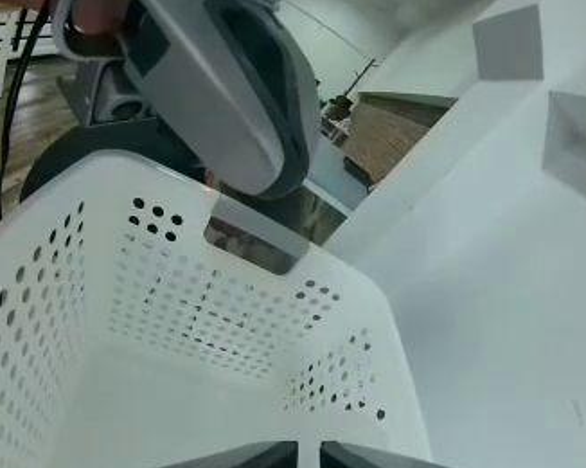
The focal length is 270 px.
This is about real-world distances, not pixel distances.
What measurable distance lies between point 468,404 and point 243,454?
0.583 metres

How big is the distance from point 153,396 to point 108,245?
0.556ft

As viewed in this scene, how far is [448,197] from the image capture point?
28.64 inches

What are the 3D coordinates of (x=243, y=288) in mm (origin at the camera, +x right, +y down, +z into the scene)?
(-45, 48, 241)

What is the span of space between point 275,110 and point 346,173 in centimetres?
180.0

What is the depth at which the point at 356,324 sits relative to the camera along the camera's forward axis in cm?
24.1

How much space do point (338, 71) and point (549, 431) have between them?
17.202ft

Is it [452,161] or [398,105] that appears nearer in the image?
[452,161]

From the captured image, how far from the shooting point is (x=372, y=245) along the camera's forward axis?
2.762 ft

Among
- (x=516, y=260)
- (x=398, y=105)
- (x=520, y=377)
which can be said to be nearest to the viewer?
(x=520, y=377)

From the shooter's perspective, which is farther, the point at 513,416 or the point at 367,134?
the point at 367,134

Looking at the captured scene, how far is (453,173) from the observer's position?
27.62 inches

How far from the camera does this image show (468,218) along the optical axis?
0.736m

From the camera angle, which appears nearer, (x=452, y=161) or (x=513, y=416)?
(x=513, y=416)

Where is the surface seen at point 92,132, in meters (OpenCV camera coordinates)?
(-0.111, -0.063, 0.140)

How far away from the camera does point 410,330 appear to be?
715mm

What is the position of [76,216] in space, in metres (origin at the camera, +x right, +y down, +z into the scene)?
(-0.140, -0.019, 0.159)

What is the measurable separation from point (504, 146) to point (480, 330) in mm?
502

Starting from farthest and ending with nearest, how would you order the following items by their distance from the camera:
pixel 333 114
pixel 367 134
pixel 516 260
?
pixel 333 114, pixel 367 134, pixel 516 260

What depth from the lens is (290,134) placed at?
0.093 metres

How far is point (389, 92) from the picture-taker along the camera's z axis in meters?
2.669

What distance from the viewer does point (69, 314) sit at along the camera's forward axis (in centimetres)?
18.1

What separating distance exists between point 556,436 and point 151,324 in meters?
0.618
